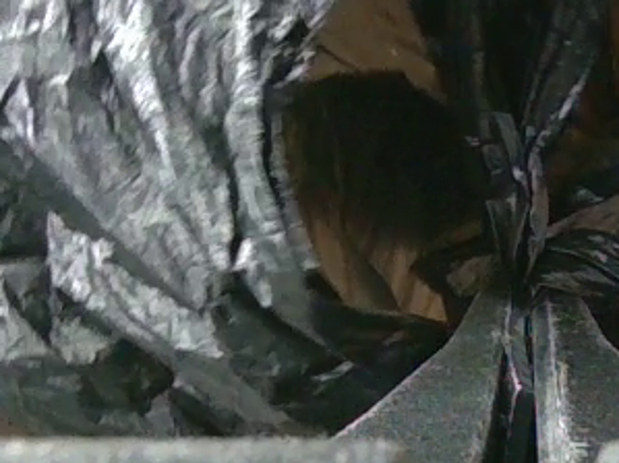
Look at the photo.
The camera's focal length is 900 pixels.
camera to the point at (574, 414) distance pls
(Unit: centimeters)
8.2
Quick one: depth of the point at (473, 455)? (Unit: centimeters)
7.4
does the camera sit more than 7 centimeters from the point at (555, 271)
yes
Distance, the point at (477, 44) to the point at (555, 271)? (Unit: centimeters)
3.5
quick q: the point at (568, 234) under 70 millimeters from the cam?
no
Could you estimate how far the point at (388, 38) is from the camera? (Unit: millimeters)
119
